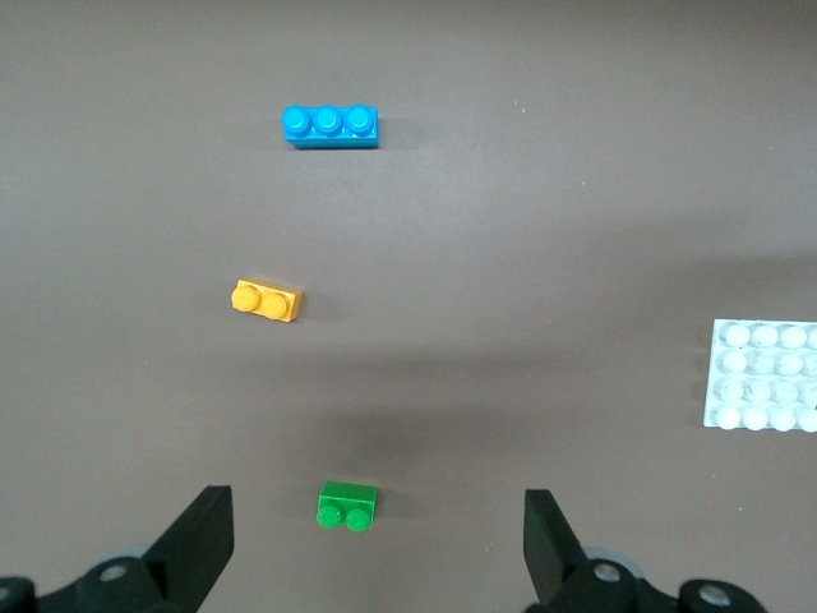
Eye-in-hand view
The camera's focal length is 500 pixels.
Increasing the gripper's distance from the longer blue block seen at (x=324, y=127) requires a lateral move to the right.
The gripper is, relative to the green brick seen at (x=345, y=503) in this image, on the right.
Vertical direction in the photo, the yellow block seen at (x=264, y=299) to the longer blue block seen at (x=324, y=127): up.
